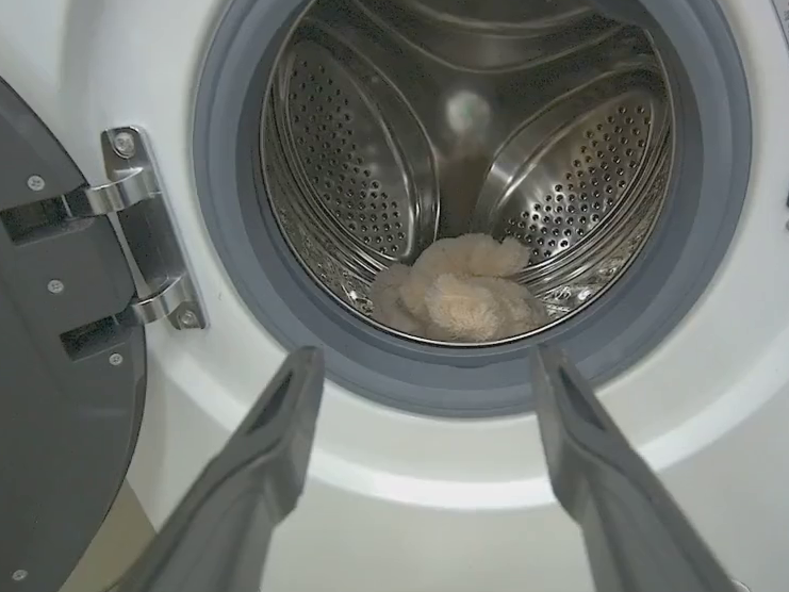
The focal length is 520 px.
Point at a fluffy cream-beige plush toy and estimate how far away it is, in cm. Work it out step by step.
Pixel: (448, 299)
Opposite edges: (373, 306), (515, 281)
Apparent size = √((515 − 373)² + (306 − 281)²) = 144 px
Physical size ≈ 14.0 cm
Depth = focal length × physical size ÷ apparent size = 520 × 14.0 ÷ 144 = 50.6 cm
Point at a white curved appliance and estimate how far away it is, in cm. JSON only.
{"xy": [756, 384], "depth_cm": 35.8}
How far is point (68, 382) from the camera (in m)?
0.311
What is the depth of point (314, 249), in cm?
46.0
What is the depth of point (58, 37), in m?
0.274
